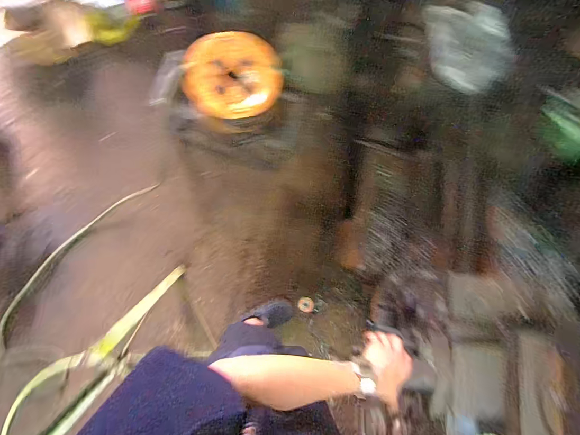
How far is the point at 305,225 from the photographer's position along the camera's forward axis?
1468mm

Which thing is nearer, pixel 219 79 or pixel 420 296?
pixel 420 296

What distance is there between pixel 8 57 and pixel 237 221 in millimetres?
1119

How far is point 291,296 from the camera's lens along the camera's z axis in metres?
1.472

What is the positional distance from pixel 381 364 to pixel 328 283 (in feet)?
3.093

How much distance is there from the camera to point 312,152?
142.1cm

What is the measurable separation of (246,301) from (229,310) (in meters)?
0.090

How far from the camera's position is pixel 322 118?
4.441 feet

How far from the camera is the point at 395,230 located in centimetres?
114.4

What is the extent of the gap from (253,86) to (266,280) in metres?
0.878

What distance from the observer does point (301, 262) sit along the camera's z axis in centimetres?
148.1

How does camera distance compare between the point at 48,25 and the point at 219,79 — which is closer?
the point at 219,79

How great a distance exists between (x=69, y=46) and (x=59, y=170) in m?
0.536

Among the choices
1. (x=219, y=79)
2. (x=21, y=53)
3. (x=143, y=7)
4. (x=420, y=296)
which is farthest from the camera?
(x=143, y=7)

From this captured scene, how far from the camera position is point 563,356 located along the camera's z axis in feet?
1.881

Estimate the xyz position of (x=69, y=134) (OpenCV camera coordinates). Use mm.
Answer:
(-996, -376, 1368)

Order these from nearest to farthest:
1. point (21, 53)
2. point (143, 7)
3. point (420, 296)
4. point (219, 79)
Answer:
point (420, 296)
point (219, 79)
point (21, 53)
point (143, 7)

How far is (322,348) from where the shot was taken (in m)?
1.426

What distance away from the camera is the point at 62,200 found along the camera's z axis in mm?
1381

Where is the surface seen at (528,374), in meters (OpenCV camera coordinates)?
(0.484, 0.318, 0.614)

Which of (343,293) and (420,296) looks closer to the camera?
(420,296)

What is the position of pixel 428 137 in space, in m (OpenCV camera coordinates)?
(0.482, -0.277, 1.055)

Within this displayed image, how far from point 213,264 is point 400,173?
3.135ft
